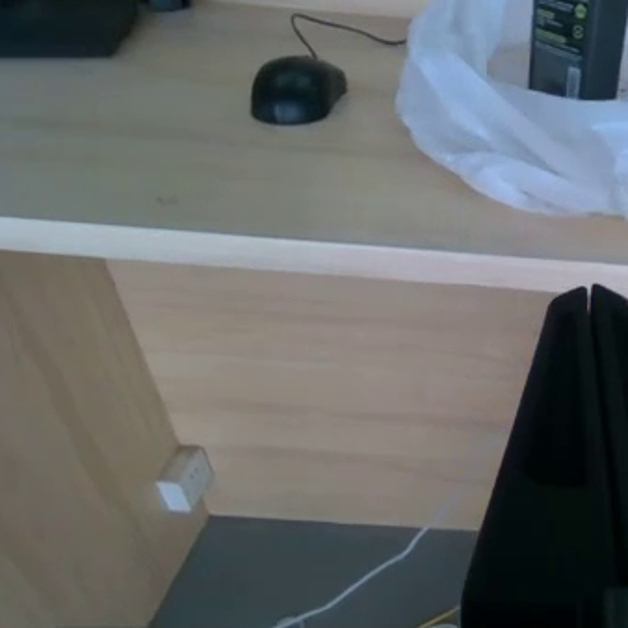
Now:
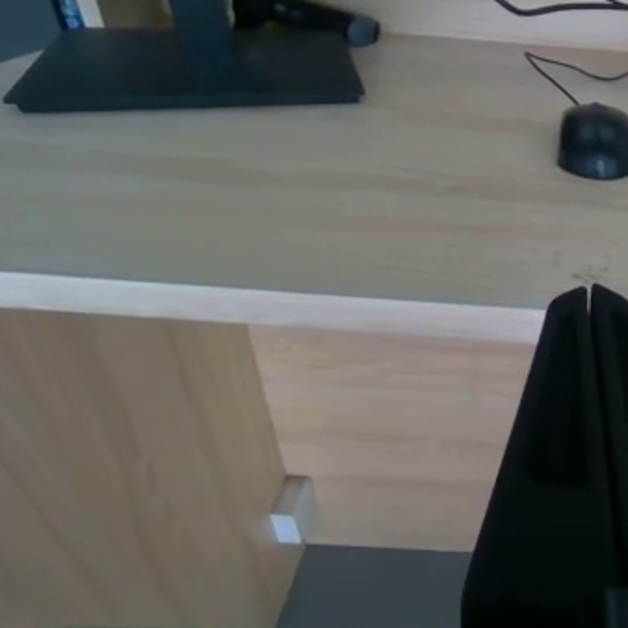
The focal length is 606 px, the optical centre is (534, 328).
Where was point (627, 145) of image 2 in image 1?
[322, 93]
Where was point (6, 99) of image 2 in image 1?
out of view
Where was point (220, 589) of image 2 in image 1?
[85, 548]
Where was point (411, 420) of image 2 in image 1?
[291, 392]
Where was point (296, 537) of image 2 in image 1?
[186, 506]
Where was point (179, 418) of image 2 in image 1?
[24, 377]
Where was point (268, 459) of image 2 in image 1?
[154, 429]
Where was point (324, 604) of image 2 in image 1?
[218, 572]
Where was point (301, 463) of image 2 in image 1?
[194, 433]
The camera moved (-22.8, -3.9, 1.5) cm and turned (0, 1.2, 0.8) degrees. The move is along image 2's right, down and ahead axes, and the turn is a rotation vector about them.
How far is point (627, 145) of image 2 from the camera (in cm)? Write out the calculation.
Match in image 1: (322, 93)
Lens distortion: small
With the camera's turn undone = (322, 93) rotated by (0, -1.2, -0.8) degrees = (304, 94)
Disparity in x = 304 - 627 = -323 px
Pixels from centre = 304 - 534 = -230 px
Depth = (focal length × move right - pixels from centre × move ahead) / disparity = (606 × (-22.8) - (-230) × 1.5) / (-323) = (-13816.8 - (-345)) / (-323) = -13471.8 / (-323) = 41.7 cm
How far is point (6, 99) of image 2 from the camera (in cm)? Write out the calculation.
Match in image 1: out of view, so can't triangulate
Depth ≈ 41.8 cm
